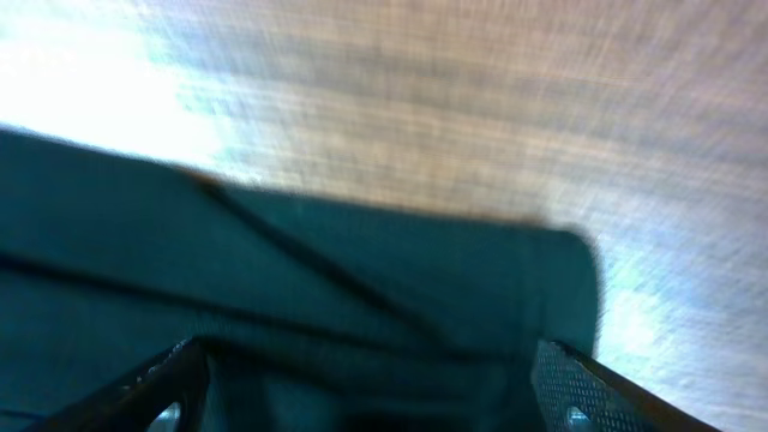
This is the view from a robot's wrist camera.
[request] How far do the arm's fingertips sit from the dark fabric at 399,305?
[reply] 0.022 m
